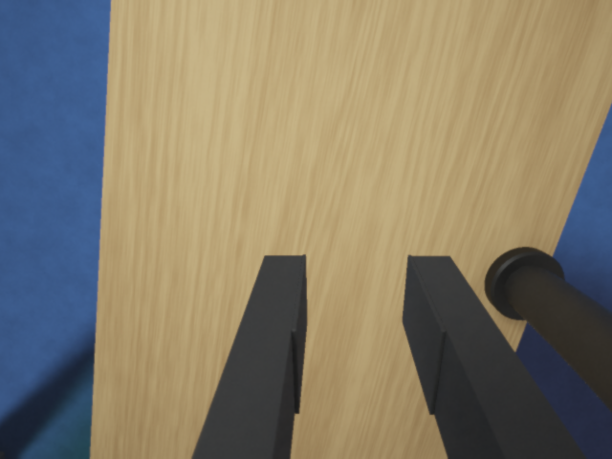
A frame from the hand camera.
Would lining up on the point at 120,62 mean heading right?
nope

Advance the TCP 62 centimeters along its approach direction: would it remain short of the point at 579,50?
nope

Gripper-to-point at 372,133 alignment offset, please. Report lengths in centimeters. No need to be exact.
right 4 centimeters / up 0 centimeters

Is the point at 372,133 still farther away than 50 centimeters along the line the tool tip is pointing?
nope

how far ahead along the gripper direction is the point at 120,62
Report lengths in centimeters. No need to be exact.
32 centimeters

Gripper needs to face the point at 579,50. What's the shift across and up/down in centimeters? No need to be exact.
right 25 centimeters / up 9 centimeters

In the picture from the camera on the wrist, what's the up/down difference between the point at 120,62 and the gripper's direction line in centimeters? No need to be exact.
up 7 centimeters

